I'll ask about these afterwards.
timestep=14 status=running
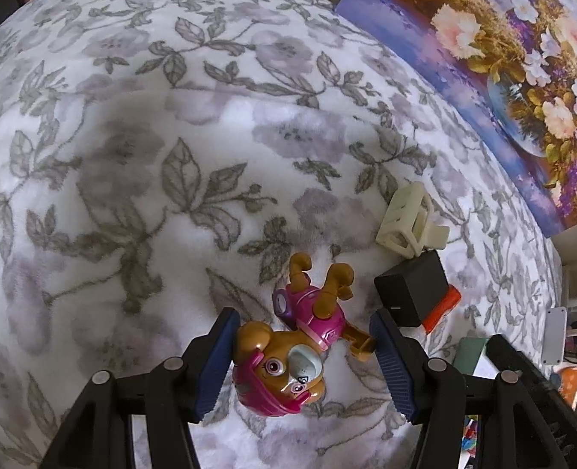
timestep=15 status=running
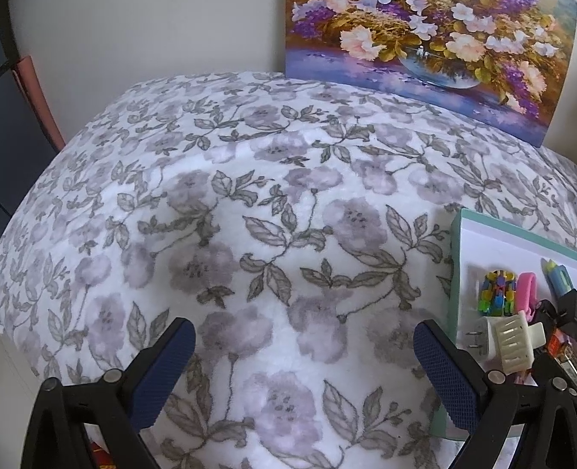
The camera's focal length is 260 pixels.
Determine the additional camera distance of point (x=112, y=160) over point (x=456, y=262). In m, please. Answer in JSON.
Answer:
{"estimate_m": 0.162}
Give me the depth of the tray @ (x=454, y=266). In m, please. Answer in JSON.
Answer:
{"estimate_m": 0.217}
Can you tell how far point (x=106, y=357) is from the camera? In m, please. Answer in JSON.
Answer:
{"estimate_m": 0.199}
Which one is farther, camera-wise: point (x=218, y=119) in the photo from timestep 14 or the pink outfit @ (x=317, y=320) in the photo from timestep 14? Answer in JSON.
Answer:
{"estimate": "point (x=218, y=119) in the photo from timestep 14"}
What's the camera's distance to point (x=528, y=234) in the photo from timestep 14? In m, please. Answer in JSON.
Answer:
{"estimate_m": 0.311}
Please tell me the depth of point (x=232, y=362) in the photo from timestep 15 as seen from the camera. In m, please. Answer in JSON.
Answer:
{"estimate_m": 0.200}
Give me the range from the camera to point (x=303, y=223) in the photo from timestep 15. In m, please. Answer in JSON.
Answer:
{"estimate_m": 0.274}
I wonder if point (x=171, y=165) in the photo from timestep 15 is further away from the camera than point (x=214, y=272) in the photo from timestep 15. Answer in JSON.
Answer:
{"estimate": true}
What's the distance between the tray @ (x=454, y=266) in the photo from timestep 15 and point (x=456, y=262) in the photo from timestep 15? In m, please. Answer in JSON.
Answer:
{"estimate_m": 0.006}
